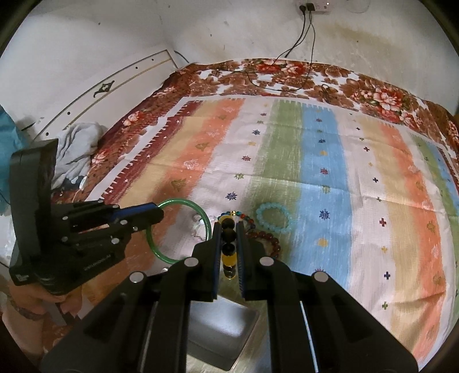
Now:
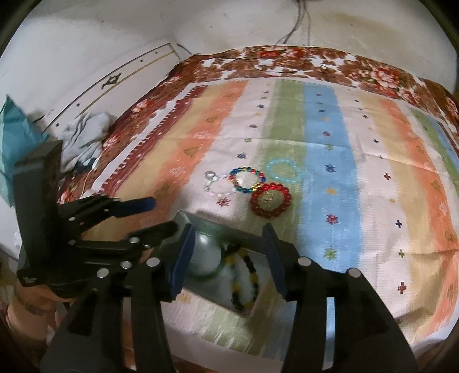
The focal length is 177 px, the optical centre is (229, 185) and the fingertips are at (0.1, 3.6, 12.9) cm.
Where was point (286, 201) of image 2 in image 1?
[274, 254]
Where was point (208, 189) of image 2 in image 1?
[195, 234]
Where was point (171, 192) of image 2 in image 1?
[156, 232]
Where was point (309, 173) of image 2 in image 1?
[302, 220]
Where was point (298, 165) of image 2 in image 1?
[291, 211]
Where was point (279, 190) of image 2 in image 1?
[269, 240]
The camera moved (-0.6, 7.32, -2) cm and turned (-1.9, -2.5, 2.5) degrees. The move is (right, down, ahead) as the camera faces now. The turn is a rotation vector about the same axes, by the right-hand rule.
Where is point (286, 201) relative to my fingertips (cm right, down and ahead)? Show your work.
Same point in image 1: (274, 254)
Lens distortion: too large to triangulate
Depth by eye ≈ 28.9 cm
Right of the camera ≈ 9.7 cm
Down from the camera ≈ 2.7 cm
Offset = (right, down, depth) - fingertips = (9.7, 2.7, 28.9) - (0.1, 3.6, 12.9) = (9.6, -0.9, 16.0) cm
Between the fingers? no
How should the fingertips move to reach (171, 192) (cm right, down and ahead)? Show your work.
Same point in image 1: (156, 232)
Lens distortion: too large to triangulate
Depth by eye ≈ 34.5 cm
Right of the camera ≈ -11.8 cm
Down from the camera ≈ 1.3 cm
Offset = (right, down, depth) - fingertips = (-11.8, 1.3, 34.5) - (0.1, 3.6, 12.9) = (-11.9, -2.3, 21.6) cm
Between the fingers? no
